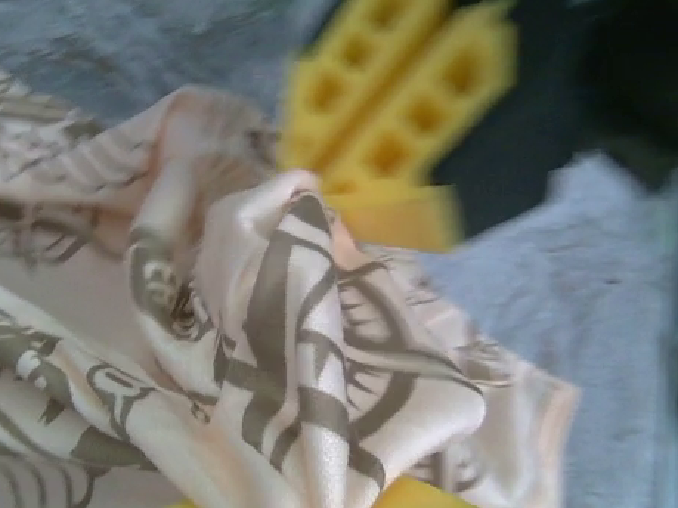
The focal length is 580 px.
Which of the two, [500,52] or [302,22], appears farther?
[302,22]

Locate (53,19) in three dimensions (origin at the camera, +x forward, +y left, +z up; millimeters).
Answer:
(269, 135, 111)

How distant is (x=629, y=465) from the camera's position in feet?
0.971

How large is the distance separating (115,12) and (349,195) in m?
0.220

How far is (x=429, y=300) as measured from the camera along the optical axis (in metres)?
0.281

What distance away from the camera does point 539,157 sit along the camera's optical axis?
13.3cm

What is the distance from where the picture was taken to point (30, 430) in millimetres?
169

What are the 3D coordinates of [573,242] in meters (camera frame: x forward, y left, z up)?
(0.359, -0.142, 0.006)

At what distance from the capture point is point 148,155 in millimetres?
219

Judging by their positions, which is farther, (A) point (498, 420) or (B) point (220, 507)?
(A) point (498, 420)

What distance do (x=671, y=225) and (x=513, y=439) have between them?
0.776 feet

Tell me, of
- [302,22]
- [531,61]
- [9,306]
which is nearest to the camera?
[531,61]

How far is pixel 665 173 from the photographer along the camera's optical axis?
0.146m

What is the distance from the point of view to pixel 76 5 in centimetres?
27.9

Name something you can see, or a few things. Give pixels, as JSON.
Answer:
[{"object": "fabric", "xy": [300, 343]}]

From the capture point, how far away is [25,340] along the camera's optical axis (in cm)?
16.5

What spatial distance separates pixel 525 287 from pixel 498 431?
0.298 feet
